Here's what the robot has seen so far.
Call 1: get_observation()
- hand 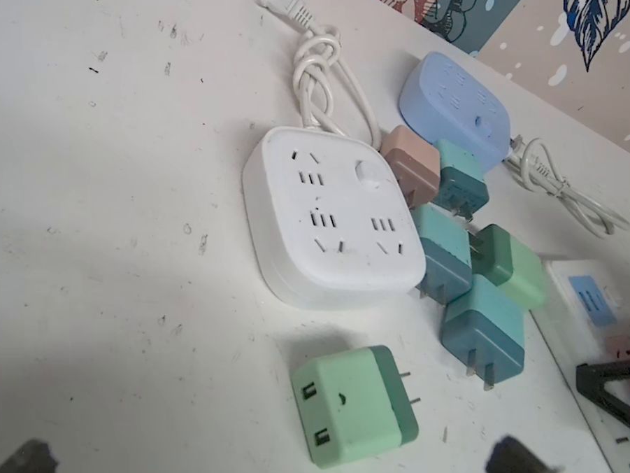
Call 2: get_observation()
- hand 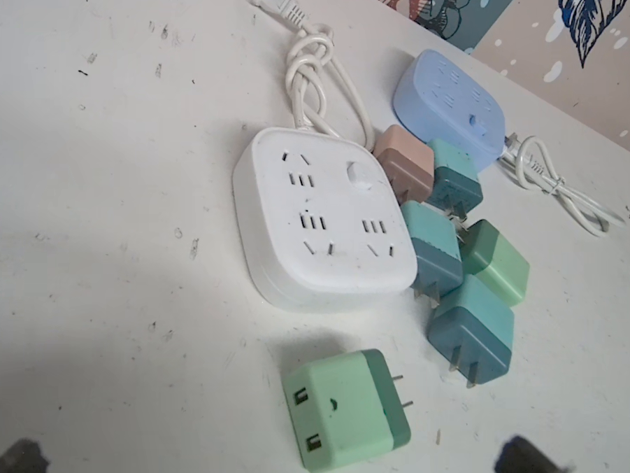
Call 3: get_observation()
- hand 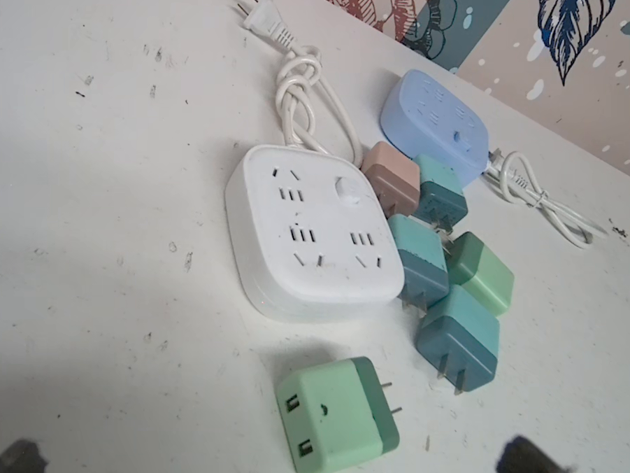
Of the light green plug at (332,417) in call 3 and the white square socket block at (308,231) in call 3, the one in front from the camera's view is the light green plug.
